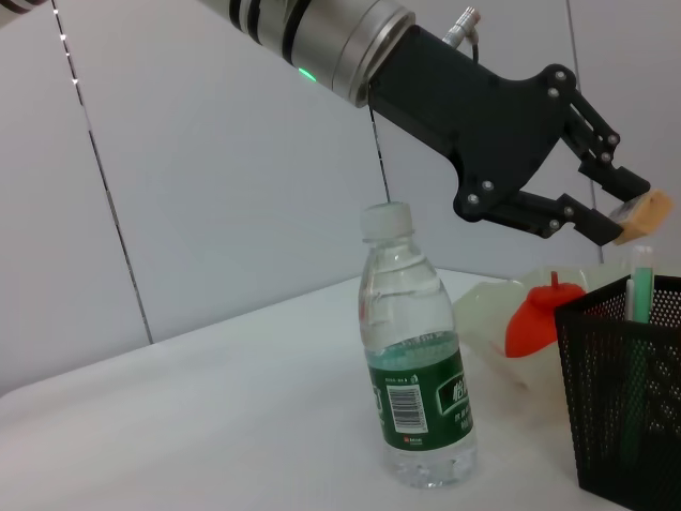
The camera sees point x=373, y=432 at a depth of 49.9 centimetres.
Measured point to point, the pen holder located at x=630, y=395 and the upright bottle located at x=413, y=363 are 11.8 centimetres apart.
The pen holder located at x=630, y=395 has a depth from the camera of 32.7 centimetres.
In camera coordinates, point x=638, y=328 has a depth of 31.1 centimetres.
